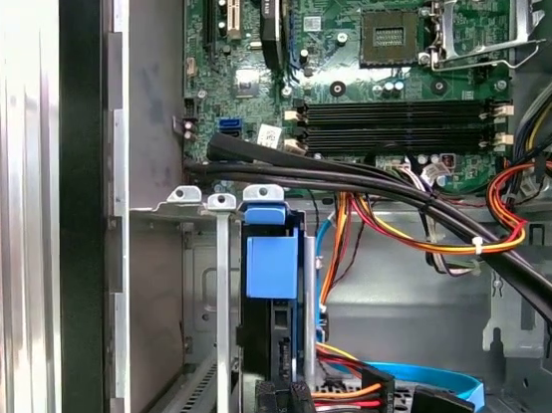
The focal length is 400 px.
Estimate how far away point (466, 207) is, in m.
0.289
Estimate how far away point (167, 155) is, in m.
0.285
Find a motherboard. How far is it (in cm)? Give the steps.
Position in the image: (337, 80)
Endpoints: (184, 96), (510, 96)
Span in pixels = 510 - 184 = 326 px
True span ≈ 24.5 cm
Depth = focal length * true span / span in pixels = 400 * 24.5 / 326 = 30.1 cm
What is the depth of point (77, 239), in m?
0.158
